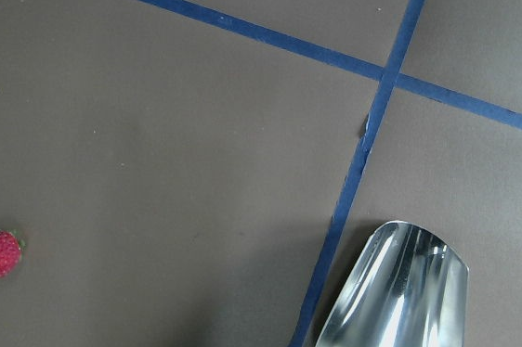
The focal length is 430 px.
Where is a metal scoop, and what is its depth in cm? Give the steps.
Location: (398, 314)
Opposite edges: (339, 294), (465, 303)
Apparent size = √((465 - 339)² + (303 - 294)²) = 126 px
True size ≈ 8.6 cm
Depth = focal length × true size / apparent size = 430 × 8.6 / 126 = 29.3 cm
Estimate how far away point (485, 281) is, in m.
0.310
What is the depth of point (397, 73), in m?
0.300
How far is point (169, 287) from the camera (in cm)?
31.1
